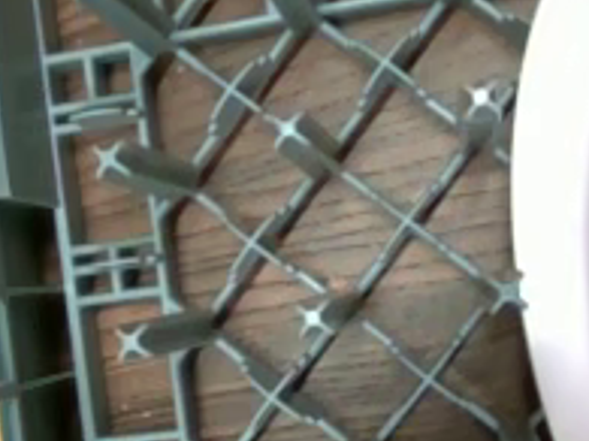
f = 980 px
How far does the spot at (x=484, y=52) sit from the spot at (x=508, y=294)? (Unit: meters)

0.091 m

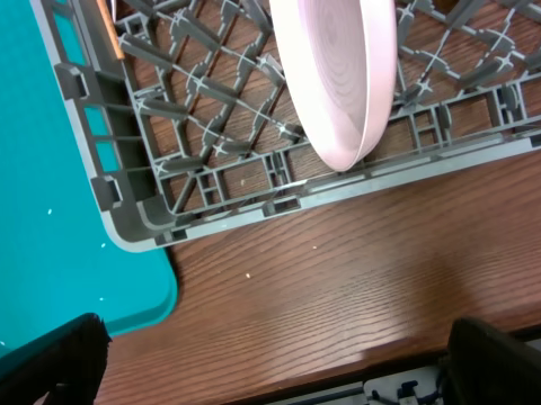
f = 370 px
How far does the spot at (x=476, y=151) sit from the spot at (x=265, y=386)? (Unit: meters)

0.328 m

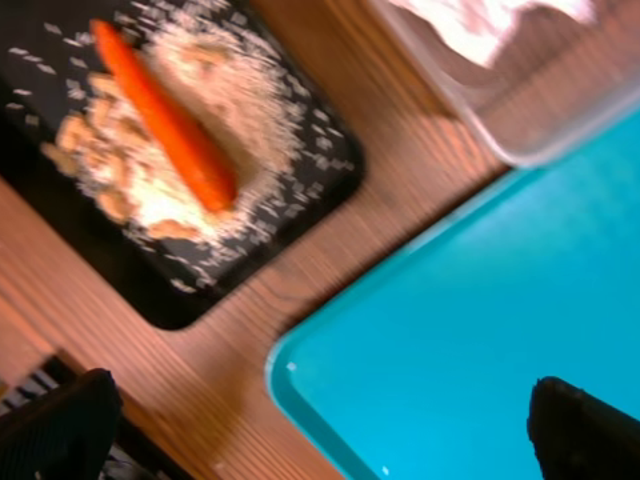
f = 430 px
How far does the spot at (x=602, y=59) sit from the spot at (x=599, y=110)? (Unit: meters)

0.030 m

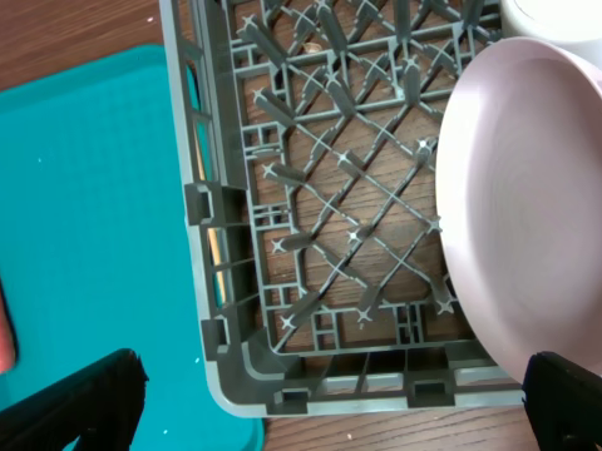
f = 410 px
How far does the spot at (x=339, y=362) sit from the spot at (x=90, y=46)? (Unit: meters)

0.397 m

